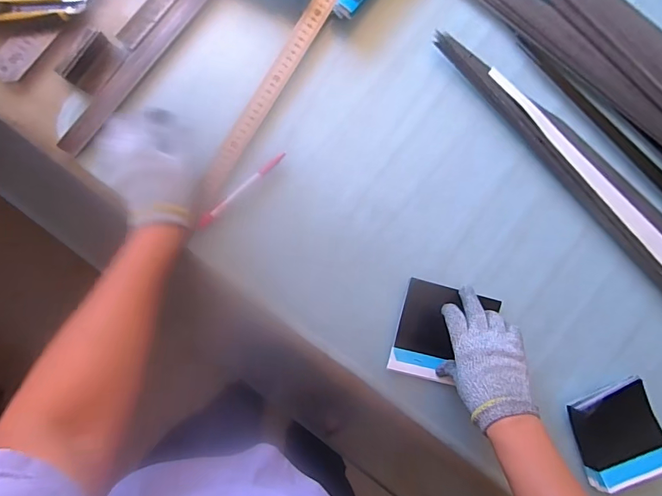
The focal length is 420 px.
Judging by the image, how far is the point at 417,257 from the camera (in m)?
0.56

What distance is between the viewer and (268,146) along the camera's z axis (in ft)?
1.79

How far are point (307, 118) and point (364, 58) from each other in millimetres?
117

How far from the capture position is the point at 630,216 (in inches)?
23.28

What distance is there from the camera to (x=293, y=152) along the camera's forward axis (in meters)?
0.55

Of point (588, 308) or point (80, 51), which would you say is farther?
point (588, 308)

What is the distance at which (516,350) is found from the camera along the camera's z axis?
0.49m

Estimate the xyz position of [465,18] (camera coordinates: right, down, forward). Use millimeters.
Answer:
(186, -318, 599)

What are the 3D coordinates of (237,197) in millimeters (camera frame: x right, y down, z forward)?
(-119, -64, 534)

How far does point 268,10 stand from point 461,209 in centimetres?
37.0

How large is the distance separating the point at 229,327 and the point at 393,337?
218 mm

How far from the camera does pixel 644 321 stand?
0.62m

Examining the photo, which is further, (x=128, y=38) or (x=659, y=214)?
(x=659, y=214)

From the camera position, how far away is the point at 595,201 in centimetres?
58.5

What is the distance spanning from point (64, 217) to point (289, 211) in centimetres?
28.3

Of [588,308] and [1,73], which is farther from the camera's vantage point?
[588,308]

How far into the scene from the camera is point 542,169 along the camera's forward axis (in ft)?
1.89

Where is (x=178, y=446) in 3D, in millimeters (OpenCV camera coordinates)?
(-200, 259, 539)

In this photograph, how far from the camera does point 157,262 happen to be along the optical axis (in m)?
0.40

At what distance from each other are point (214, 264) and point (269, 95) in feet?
0.74

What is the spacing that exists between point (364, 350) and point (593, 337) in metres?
0.33
